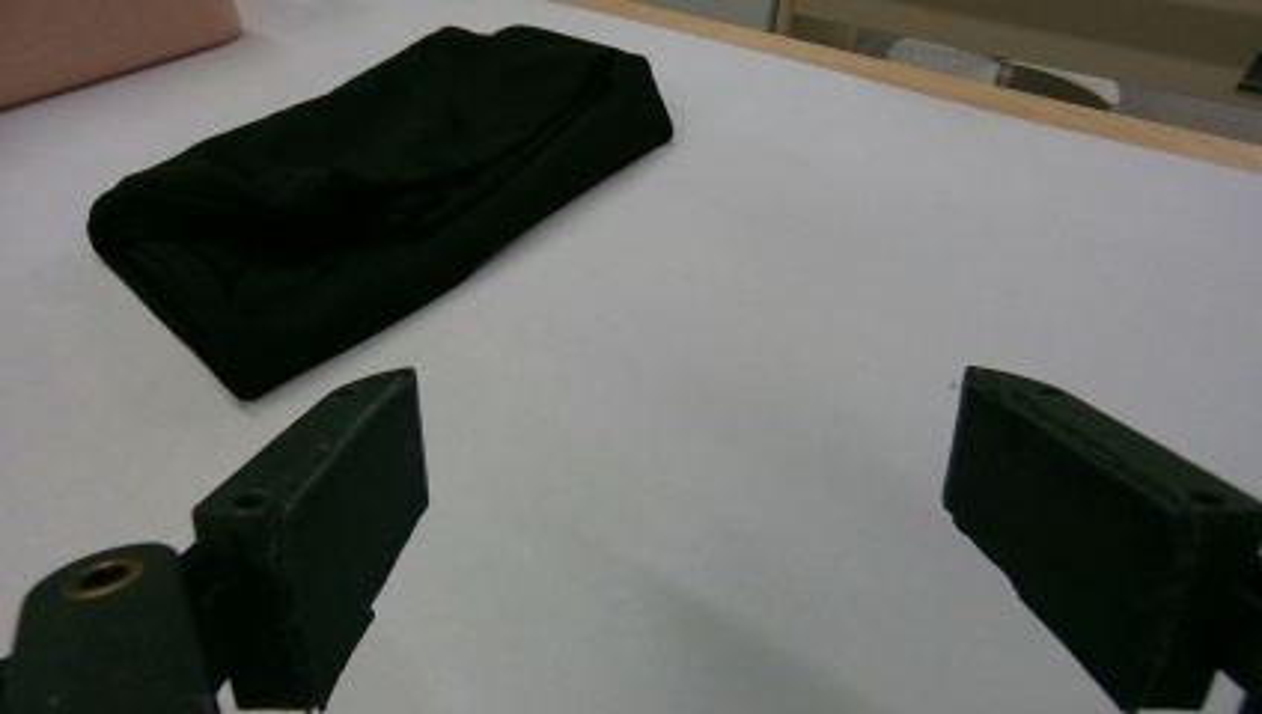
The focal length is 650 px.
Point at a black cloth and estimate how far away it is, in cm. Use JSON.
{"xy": [287, 236], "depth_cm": 21.3}
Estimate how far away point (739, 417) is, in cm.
18.5
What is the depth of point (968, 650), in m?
0.140
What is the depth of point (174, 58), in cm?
37.0
